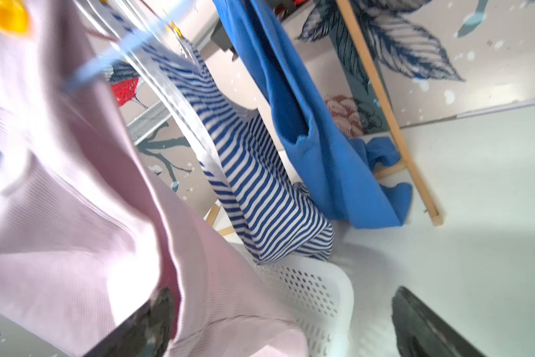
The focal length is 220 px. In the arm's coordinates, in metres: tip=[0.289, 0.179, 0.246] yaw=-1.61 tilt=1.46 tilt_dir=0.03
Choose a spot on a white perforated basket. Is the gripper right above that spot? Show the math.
White perforated basket: at (309, 284)
Where the gripper would land: below the picture
Offset right in the picture ~ -0.063 m
Offset up in the picture ~ 0.115 m
Picture right, in the arm's axes = (cos(yaw), sin(yaw)) = (cos(-1.61), sin(-1.61)) = (-0.039, -0.999)
Picture up, in the arm's axes = (-sin(yaw), cos(yaw)) = (0.999, -0.039)
Move = offset right * picture right + offset up * picture up = -0.063 * (-0.039, -0.999) + 0.115 * (0.999, -0.039) = (0.117, 0.058) m
Goal = tip + move = (0.289, 0.179) + (0.117, 0.058) = (0.406, 0.237) m
Distance to move = sqrt(0.117**2 + 0.058**2) = 0.131 m
Lined up (within 0.02 m)? 0.131 >= 0.02, so no
